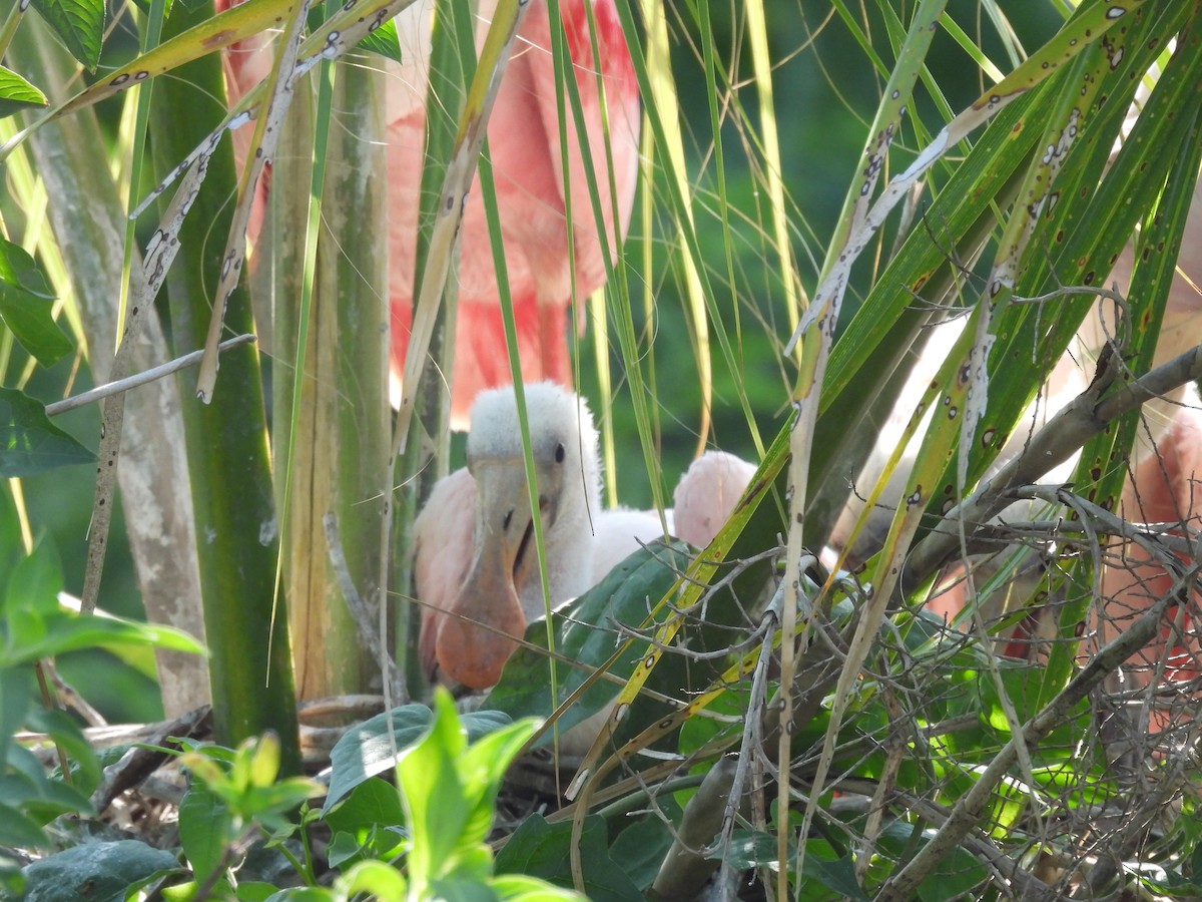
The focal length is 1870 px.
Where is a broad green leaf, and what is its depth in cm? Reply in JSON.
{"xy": [587, 641], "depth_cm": 110.7}
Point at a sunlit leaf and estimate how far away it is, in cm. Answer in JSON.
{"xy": [378, 744], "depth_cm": 96.4}
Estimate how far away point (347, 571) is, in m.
1.329
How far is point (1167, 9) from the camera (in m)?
0.890
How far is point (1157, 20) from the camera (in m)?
0.894
